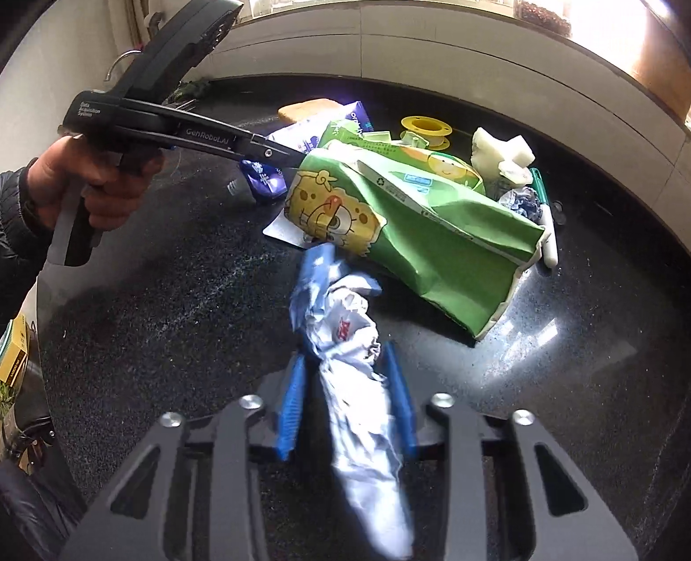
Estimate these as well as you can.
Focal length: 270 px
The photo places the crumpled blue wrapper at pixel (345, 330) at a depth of 11.3 cm.
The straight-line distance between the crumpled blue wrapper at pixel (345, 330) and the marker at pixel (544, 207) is 18.3 cm.
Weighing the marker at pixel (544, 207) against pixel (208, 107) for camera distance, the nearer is the marker at pixel (544, 207).
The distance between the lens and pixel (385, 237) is 12.4 cm.
